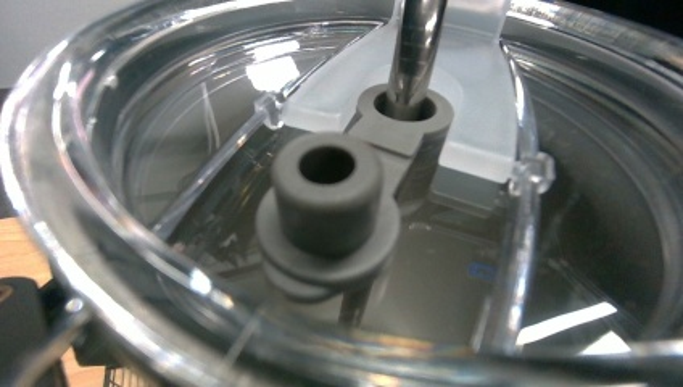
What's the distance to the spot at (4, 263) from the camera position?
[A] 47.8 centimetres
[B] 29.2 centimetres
[B]
